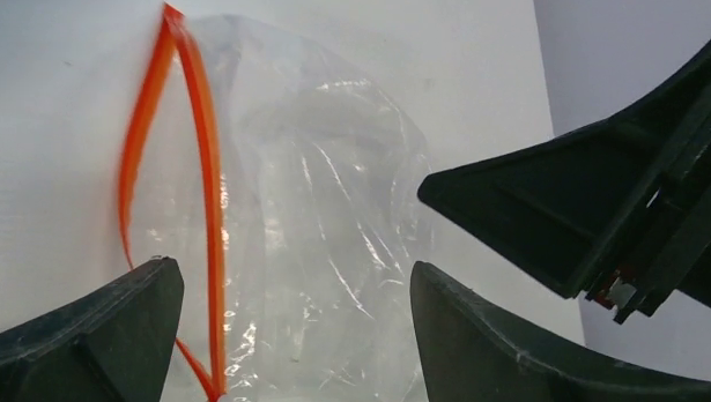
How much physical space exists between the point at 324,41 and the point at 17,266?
281mm

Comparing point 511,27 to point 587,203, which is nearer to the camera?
point 587,203

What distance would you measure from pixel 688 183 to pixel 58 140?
274mm

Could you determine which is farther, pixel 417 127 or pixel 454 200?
pixel 417 127

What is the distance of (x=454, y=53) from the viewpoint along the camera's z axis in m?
0.573

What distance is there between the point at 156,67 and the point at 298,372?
0.217 metres

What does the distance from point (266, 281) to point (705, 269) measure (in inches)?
9.10

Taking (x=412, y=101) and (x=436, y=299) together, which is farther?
(x=412, y=101)

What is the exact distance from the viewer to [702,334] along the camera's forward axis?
69.4cm

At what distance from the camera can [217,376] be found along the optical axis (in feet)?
0.951

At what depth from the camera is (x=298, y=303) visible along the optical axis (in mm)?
346

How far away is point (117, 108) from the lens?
267mm

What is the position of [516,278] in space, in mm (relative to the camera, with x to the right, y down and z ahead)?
(188, 92, 607)

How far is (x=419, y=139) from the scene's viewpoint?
1.607 feet

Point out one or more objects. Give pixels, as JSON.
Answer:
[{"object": "zipper", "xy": [207, 162]}]

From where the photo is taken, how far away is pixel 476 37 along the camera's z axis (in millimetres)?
620

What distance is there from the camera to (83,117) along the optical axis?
0.828ft

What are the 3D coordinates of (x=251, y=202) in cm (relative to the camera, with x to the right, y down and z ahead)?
(-6.9, 0.1, 32.8)
